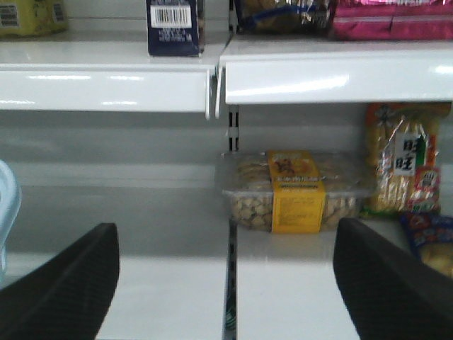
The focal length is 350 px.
Measured against the claw, the yellow label at 297,192 lies right.
Moving straight along its axis, the tool tip reaches the level of the yellow label at 297,192 after 0.351 meters.
